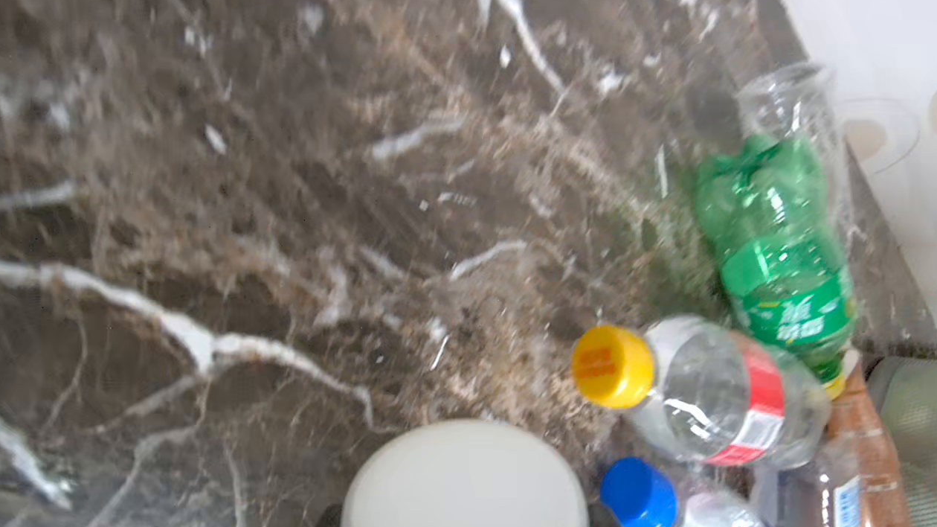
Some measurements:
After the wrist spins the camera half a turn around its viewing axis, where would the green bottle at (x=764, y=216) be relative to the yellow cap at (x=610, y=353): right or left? Left
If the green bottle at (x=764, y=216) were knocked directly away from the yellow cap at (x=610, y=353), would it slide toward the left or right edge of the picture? Right
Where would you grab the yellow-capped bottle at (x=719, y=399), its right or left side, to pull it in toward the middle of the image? Left
